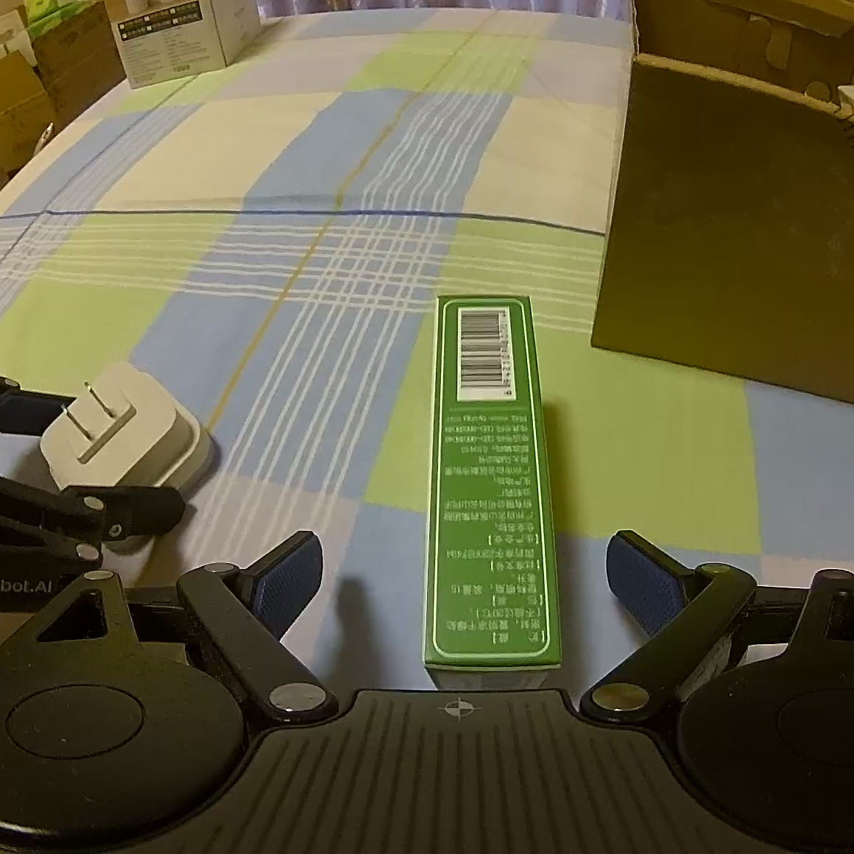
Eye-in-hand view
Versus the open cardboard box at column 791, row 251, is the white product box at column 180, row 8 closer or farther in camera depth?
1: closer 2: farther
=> 2
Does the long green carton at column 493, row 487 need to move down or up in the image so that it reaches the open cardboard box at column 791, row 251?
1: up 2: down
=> 1
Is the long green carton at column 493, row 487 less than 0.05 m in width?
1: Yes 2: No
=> 1
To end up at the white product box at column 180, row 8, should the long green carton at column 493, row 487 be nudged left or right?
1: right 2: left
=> 2
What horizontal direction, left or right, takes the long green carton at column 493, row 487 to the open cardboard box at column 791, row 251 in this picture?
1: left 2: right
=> 2
